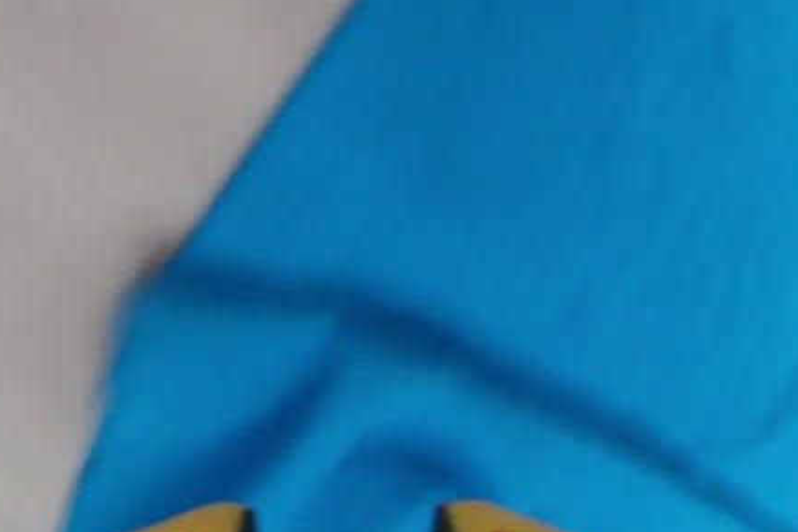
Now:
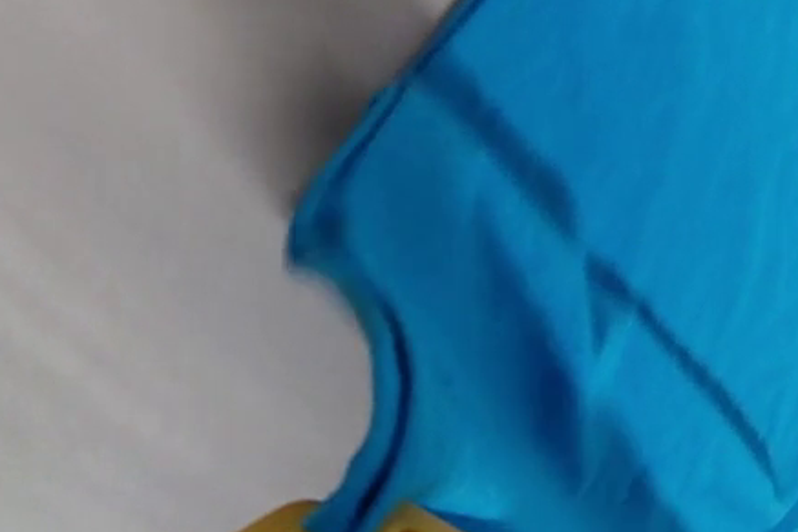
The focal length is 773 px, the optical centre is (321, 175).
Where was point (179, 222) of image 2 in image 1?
[173, 118]
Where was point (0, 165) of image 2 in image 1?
[34, 72]
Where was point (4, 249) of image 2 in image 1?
[34, 143]
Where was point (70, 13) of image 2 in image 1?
out of view
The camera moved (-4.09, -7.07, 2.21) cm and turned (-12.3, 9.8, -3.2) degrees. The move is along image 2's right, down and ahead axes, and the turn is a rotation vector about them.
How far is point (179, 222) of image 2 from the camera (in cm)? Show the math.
Same point in image 1: (173, 118)
Lens distortion: small
Without the rotation = (173, 118) rotated by (12.3, -9.8, 3.2) degrees = (28, -75)
Parallax in y = -75 − 222 = -297 px
Pixels from centre = -75 − 175 = -250 px
Depth = (focal length × move down − pixels from centre × move ahead) / parallax = (773 × (-7.07) − (-250) × 2.21) / (-297) = (-5465.11 − (-552.5)) / (-297) = -4912.61 / (-297) = 16.5 cm
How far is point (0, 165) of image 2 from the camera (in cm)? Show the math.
Same point in image 1: (34, 72)
Lens distortion: too large to triangulate
Depth ≈ 14.8 cm
